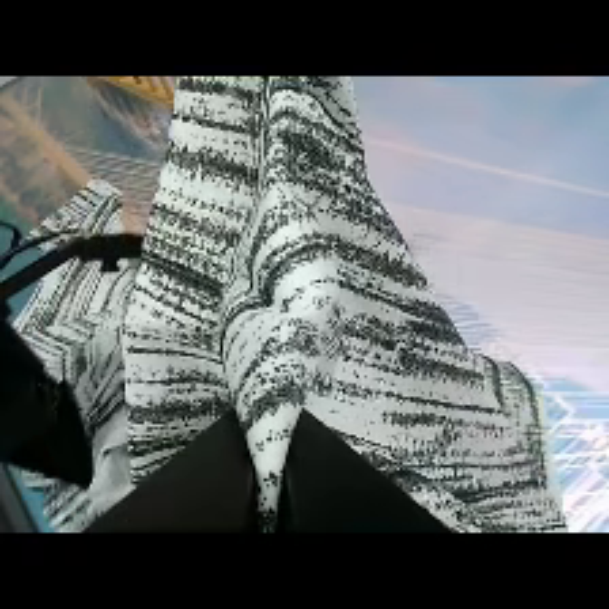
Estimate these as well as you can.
depth of the spot at [384, 498] (metres): 0.098
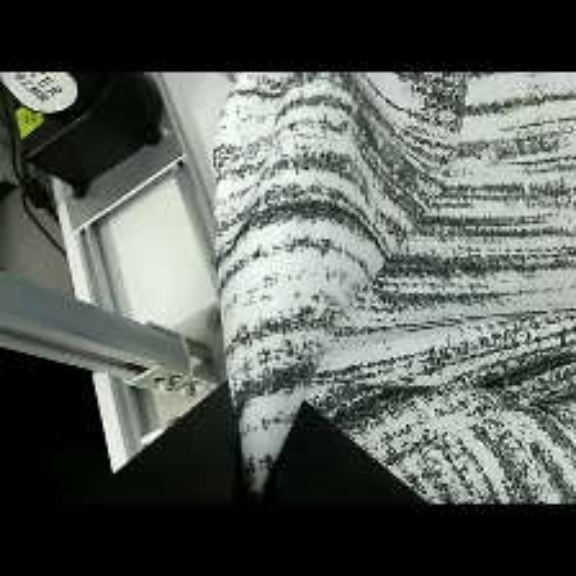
depth of the spot at [165, 243] (metres): 0.582
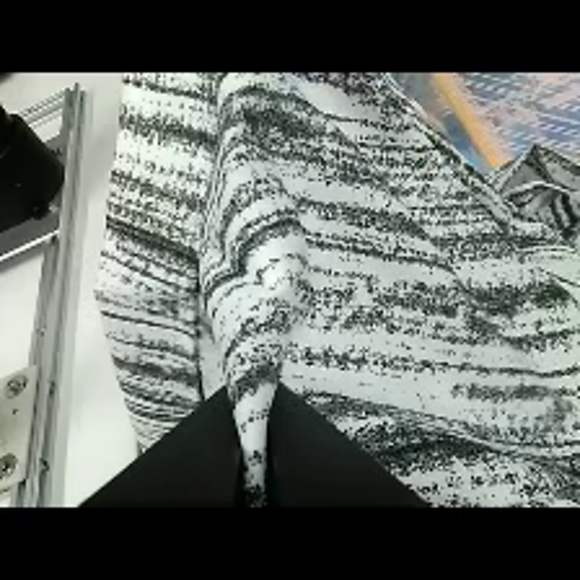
depth of the spot at [195, 462] (metres): 0.106
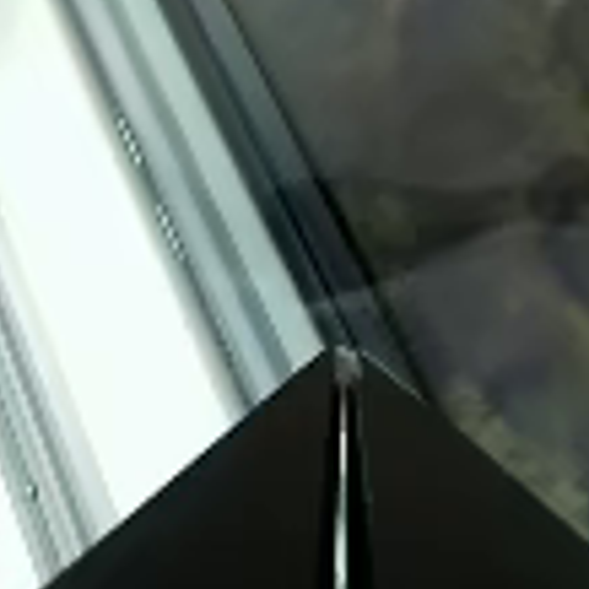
depth of the spot at [208, 272] (metres): 0.500
